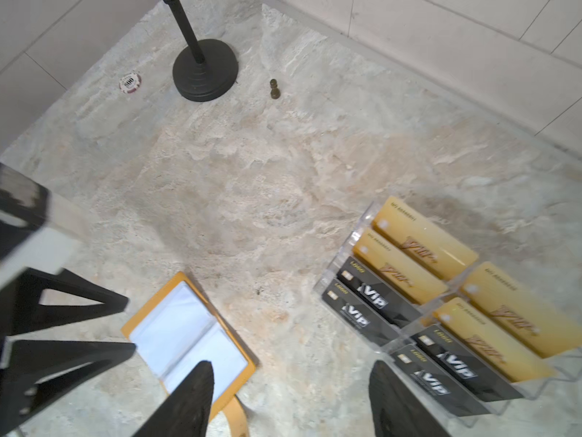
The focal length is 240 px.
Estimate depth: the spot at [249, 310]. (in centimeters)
32.1 centimeters
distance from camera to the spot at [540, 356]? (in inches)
7.9 inches
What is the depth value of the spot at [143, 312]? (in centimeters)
33.3 centimeters
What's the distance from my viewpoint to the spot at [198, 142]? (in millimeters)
415 millimeters
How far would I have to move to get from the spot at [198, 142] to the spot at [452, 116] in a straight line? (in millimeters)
404 millimeters
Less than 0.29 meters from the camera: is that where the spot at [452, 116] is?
no
